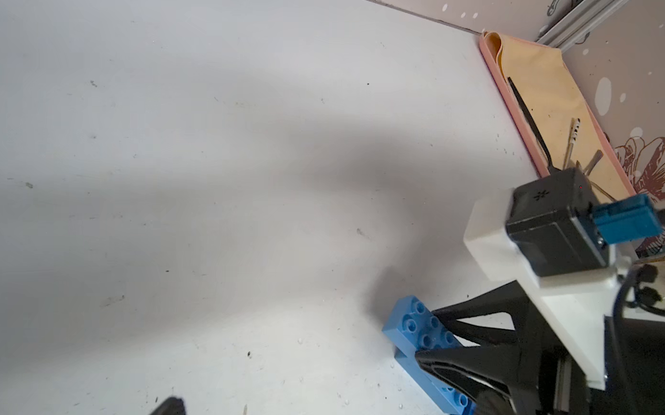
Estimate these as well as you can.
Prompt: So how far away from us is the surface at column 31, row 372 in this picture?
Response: 16.4 cm

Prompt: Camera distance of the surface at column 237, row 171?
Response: 26.6 cm

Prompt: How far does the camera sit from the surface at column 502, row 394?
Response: 16.9 cm

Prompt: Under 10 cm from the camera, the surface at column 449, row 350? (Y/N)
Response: N

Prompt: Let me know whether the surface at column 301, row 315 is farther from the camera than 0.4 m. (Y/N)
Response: N

